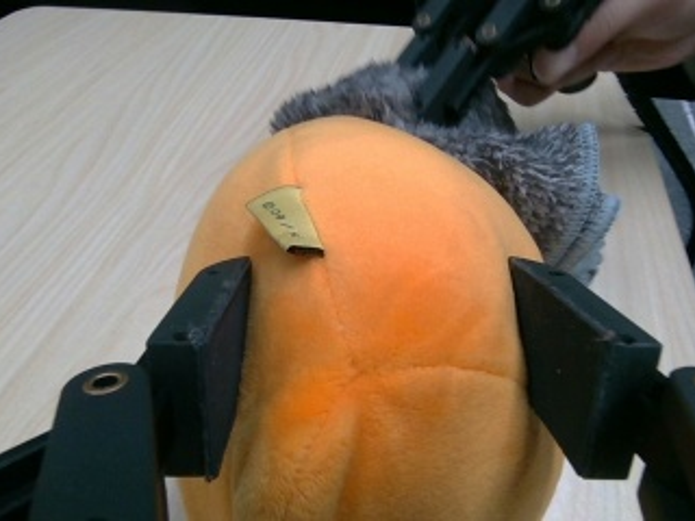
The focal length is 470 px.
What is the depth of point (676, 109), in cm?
152.5
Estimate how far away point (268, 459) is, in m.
0.079
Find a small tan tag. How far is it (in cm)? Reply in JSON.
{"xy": [281, 211], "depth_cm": 9.1}
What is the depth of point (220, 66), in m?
0.391
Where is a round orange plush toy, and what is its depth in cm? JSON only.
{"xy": [389, 428], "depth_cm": 7.9}
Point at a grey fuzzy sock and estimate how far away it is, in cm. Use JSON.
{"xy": [539, 166], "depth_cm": 15.2}
